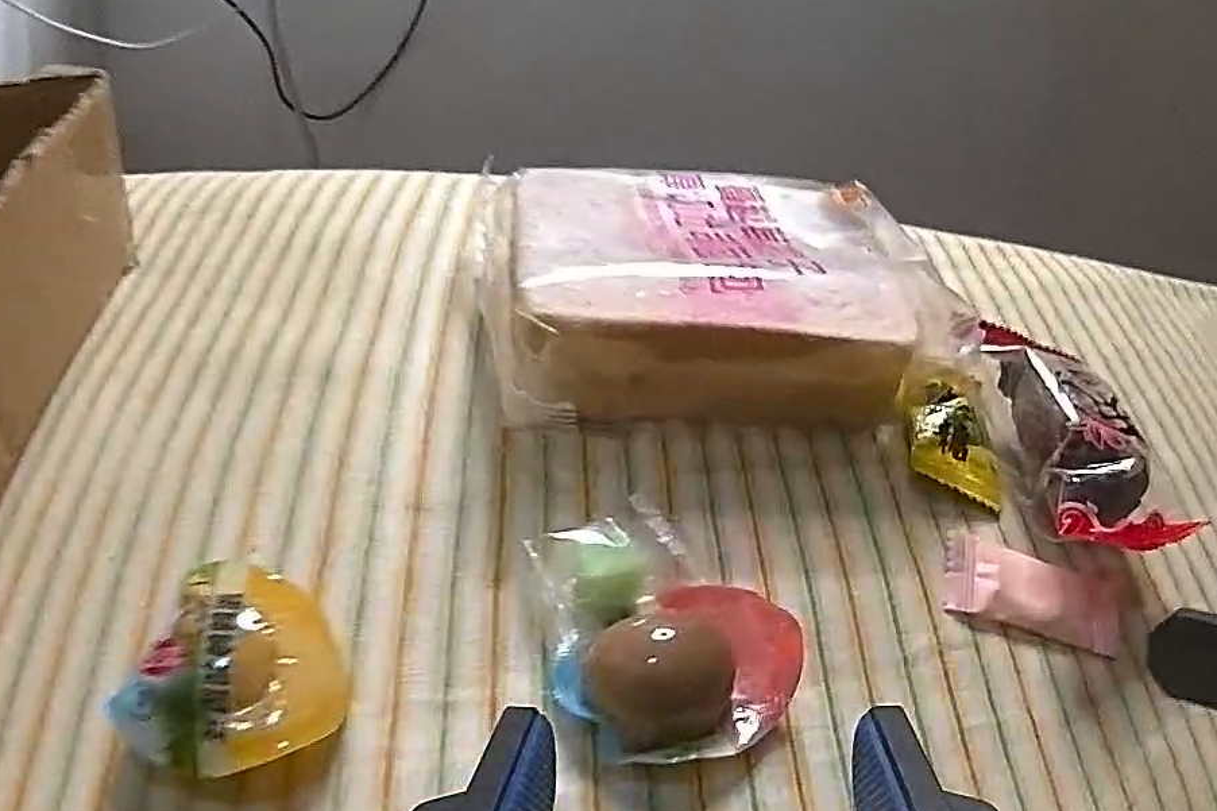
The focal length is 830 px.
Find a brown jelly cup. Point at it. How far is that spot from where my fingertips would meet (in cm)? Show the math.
Where the fingertips would meet: at (702, 731), depth: about 13.1 cm
Brown jelly cup: at (659, 680), depth: about 14.7 cm
Forward = object depth - fingertip depth = 14.7 - 13.1 = 1.6 cm
Right of the fingertips: about -0.8 cm
Down from the fingertips: about -0.5 cm
Total distance = sqrt(forward^2 + right^2 + down^2) = sqrt(1.6^2 + (-0.8)^2 + (-0.5)^2) = 1.9 cm
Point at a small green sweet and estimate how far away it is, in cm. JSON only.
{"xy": [602, 568], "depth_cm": 15.8}
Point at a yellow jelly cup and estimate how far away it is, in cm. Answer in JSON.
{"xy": [232, 686], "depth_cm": 12.3}
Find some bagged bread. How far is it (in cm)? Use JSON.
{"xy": [709, 293], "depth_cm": 18.7}
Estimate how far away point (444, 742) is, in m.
0.14
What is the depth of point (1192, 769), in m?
0.17
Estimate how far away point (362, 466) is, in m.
0.18
